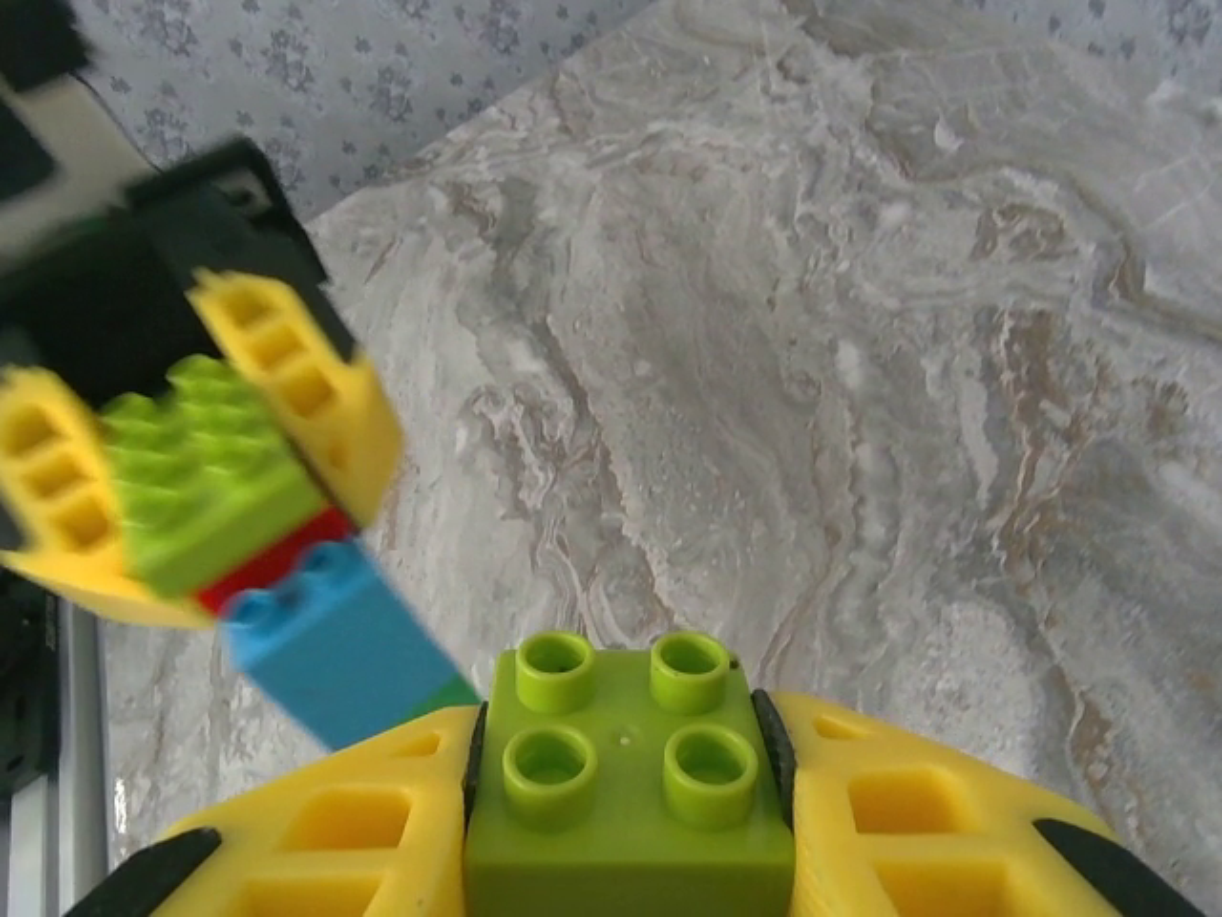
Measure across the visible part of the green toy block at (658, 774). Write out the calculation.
Real span ≈ 3.0 cm
Edge pixels: (478, 774), (770, 774)
Span in pixels = 770 - 478 = 292 px
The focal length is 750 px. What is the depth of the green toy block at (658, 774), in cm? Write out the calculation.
Depth = focal length * real span / span in pixels = 750 * 3.0 / 292 = 7.7 cm
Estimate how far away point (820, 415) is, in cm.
37.5
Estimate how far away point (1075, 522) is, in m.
0.308
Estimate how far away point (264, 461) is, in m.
0.136
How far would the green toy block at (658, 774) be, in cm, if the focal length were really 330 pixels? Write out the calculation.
Depth = focal length * real span / span in pixels = 330 * 3.0 / 292 = 3.4 cm
